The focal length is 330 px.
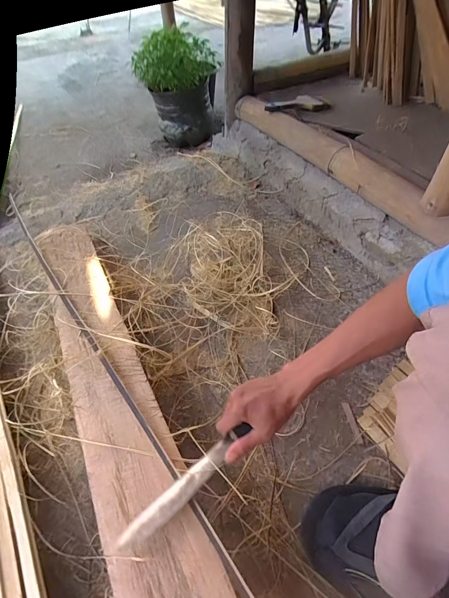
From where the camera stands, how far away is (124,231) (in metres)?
0.948

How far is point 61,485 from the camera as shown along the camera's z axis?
540mm

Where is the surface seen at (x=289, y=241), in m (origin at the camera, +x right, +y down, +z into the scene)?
(0.181, -0.161, 0.908)

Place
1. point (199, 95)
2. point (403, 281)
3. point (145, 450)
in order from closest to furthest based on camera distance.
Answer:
point (403, 281), point (145, 450), point (199, 95)

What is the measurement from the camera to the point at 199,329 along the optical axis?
2.296 feet

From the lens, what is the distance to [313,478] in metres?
0.529

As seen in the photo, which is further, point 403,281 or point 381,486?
point 381,486

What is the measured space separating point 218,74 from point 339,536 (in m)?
1.515

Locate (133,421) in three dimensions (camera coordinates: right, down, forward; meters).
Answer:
(-0.142, 0.191, 0.511)

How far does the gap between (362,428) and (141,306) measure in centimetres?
48.8

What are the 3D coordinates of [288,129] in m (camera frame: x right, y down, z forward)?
(0.188, -0.497, 0.959)

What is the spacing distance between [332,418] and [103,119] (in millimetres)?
1661

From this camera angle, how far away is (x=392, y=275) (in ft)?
2.524

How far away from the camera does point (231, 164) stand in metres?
1.143

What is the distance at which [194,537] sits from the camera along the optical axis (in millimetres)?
403

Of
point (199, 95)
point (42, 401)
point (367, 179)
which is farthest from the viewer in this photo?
point (199, 95)

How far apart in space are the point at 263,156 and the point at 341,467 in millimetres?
917

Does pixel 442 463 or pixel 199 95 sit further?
pixel 199 95

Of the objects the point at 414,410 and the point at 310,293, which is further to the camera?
the point at 310,293

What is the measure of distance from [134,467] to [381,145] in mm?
912

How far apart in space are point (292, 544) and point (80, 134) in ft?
5.516

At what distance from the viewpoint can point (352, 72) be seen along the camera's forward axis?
108.6 cm

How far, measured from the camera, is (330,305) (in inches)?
29.88
